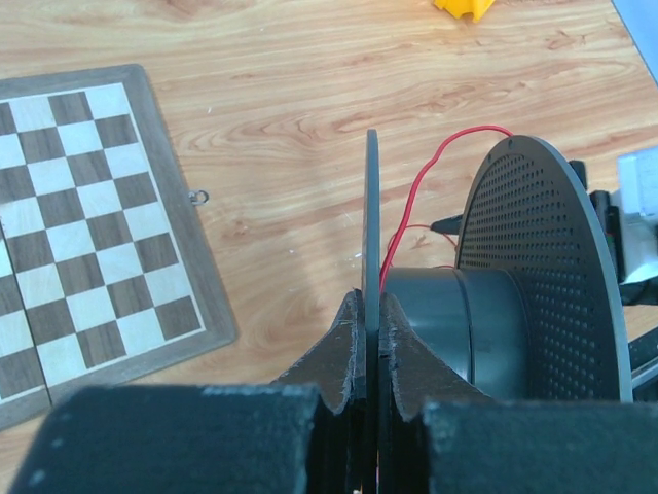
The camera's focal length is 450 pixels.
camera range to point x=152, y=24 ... 50.0 cm
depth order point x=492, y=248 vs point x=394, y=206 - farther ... Point x=394, y=206
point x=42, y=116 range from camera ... 42.2 cm
